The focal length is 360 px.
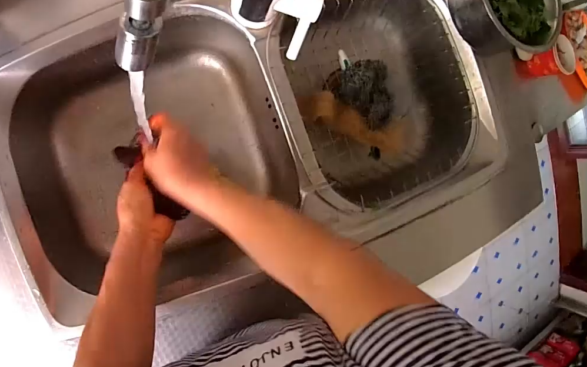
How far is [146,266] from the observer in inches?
14.48

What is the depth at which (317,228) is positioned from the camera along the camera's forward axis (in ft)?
1.176

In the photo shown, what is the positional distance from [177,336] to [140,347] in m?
0.118

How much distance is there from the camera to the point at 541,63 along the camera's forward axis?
0.535 metres

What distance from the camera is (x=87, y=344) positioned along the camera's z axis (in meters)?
0.302

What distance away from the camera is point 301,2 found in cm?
36.5

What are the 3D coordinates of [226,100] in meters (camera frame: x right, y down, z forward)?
(-0.111, -0.139, 0.589)

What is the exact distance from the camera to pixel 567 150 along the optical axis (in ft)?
5.644

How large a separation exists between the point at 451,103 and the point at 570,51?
27.6cm

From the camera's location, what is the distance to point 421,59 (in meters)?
0.588

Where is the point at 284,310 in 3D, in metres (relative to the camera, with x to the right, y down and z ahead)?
(-0.009, 0.173, 0.473)

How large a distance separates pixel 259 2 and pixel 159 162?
0.719 feet

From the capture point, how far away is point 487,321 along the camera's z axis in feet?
5.016

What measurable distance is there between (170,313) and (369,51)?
525 millimetres

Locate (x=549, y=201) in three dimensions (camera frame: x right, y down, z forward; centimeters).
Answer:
(143.1, 14.2, 163.4)

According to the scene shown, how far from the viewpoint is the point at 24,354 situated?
37.5 cm
